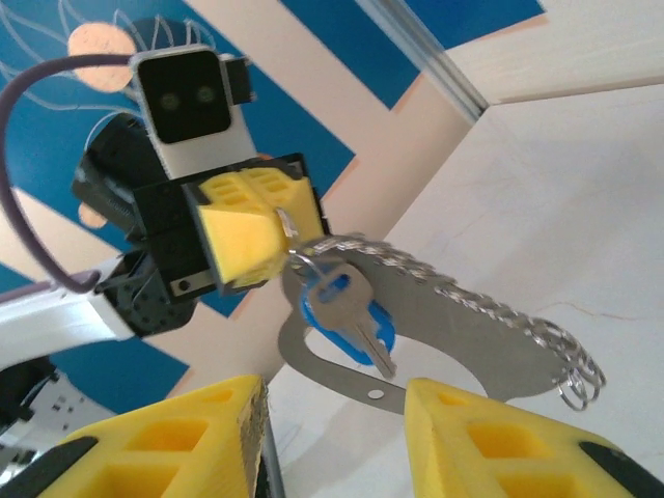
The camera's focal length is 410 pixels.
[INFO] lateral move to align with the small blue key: Right by 0.8 inches
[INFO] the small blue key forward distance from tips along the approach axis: 2.3 inches
